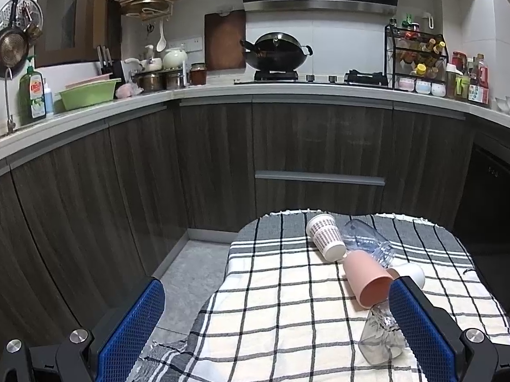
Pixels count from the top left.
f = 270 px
Operator: Before I pick it up, is the white cup at (322, 229) wider than 0.03 m?
Robot: Yes.
Operator: Which of the pink cup at (369, 281) or the white cup at (322, 229) is the shorter distance from the camera?
Robot: The pink cup is closer.
